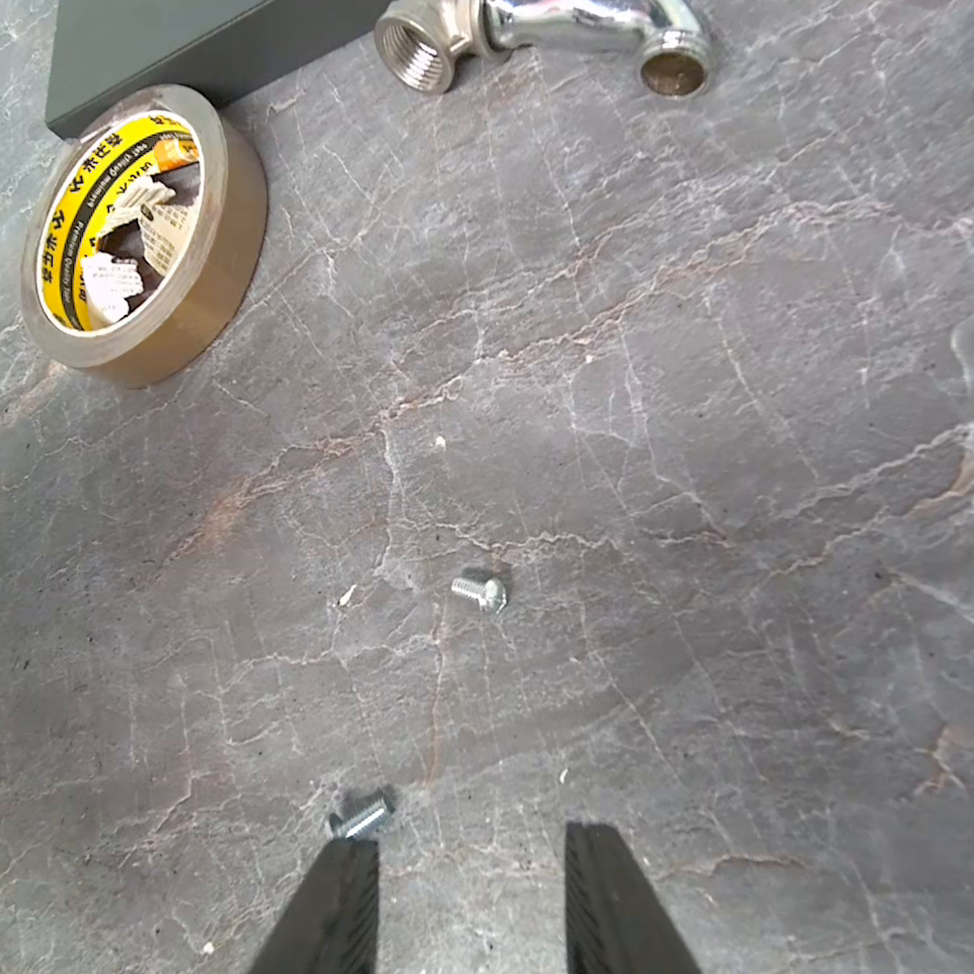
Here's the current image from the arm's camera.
measured depth of the chrome tap located at <475, 6>:
0.196 m.
lateral correction for the tape roll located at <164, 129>:
Left: 0.117 m.
jaw tip to the screw located at <475, 584> distance:
0.082 m.
tool-frame up/down offset to the chrome tap located at <475, 6>:
Up: 0.118 m.
remaining TCP advance to the tape roll:
0.222 m.
